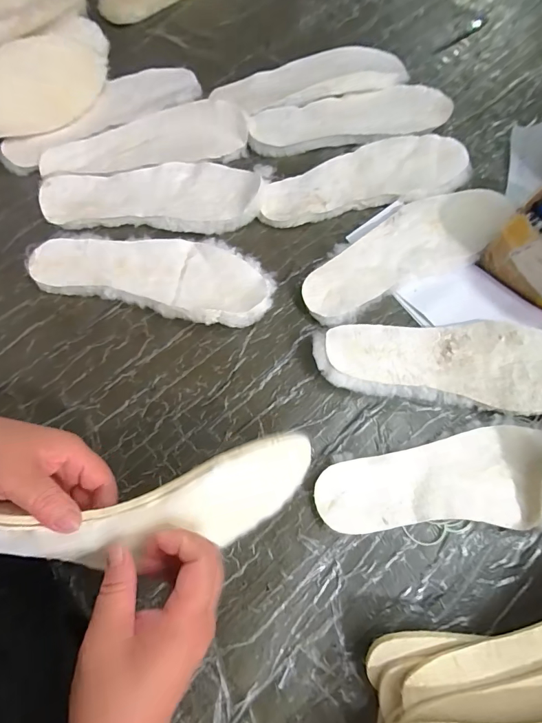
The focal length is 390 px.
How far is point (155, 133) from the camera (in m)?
0.496
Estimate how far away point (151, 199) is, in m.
0.469
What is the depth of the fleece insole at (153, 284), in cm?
44.6
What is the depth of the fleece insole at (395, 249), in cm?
44.8
